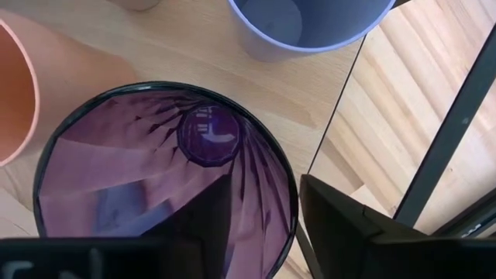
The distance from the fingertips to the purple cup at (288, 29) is 0.17 meters.
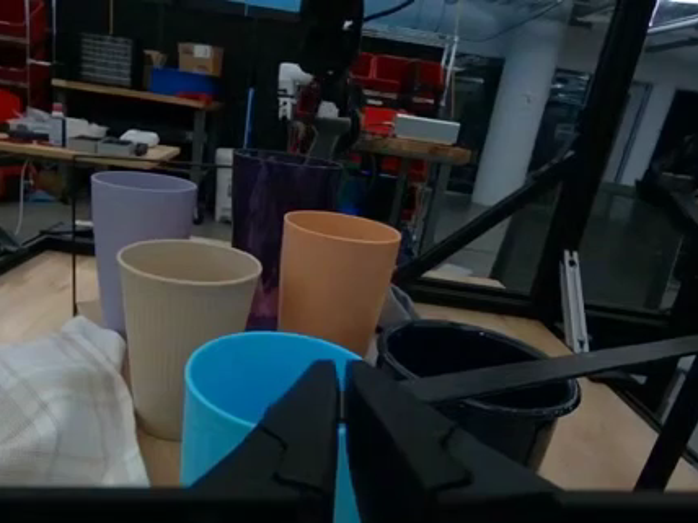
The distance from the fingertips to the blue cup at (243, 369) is 0.16 meters.
